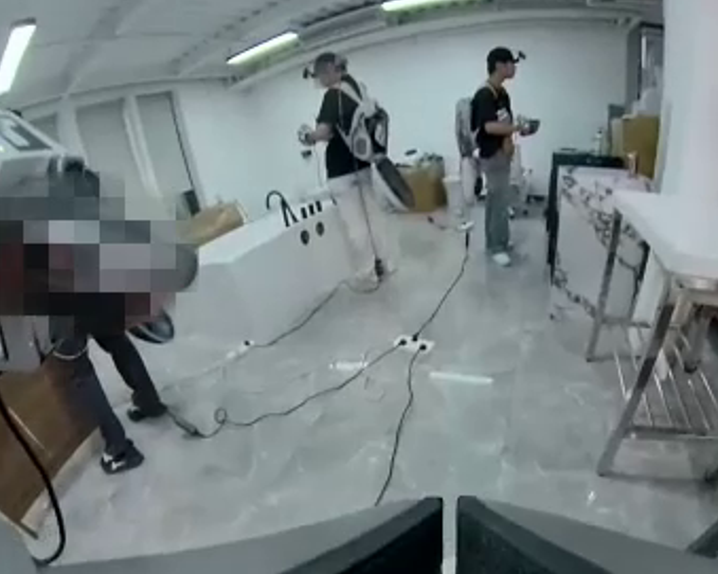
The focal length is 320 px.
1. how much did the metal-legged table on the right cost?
can't tell from the photo
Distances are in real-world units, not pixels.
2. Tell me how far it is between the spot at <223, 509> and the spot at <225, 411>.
~57cm
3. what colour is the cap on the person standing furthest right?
black
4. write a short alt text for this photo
three people at work in a white room with cables running across a shiny grey floor.
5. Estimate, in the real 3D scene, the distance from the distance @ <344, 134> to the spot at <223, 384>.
~170cm
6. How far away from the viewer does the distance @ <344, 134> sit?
~215cm
